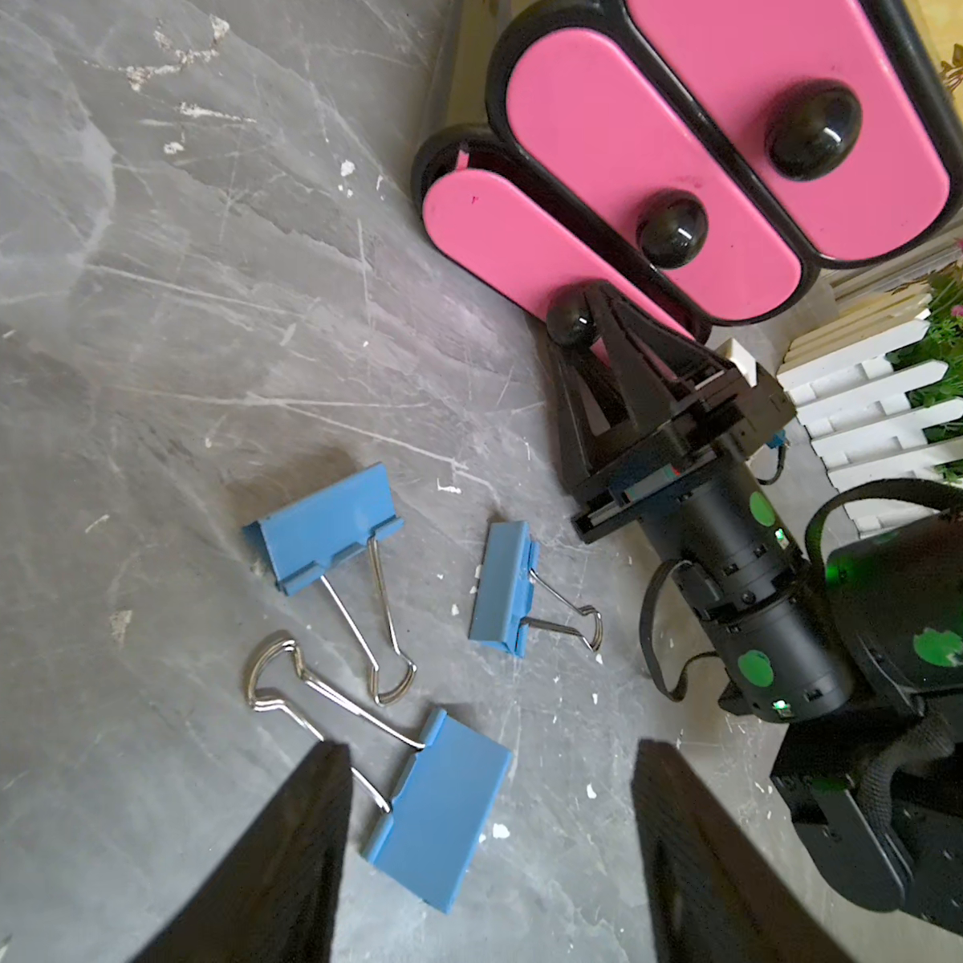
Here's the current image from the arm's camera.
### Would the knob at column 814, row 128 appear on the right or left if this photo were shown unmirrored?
Right.

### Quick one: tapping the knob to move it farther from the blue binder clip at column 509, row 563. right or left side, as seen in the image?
Left.

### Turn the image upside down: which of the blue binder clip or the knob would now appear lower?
The knob.

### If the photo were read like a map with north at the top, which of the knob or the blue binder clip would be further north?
The knob.

